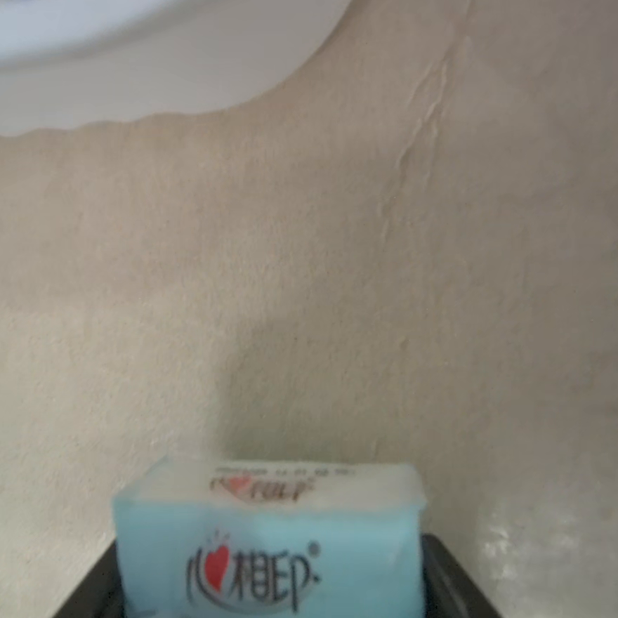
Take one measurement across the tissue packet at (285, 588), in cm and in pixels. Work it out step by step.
Real size ≈ 4.9 cm
Opposite edges: (122, 588), (423, 588)
Apparent size = 423 - 122 = 301 px
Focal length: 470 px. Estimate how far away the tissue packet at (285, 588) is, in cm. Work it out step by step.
Distance = focal length × real size / apparent size = 470 × 4.9 / 301 = 7.7 cm
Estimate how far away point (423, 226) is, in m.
0.110
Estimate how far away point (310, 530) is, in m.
0.074
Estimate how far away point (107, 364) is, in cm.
12.7
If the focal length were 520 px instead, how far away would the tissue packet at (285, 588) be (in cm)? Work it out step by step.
Distance = focal length × real size / apparent size = 520 × 4.9 / 301 = 8.5 cm
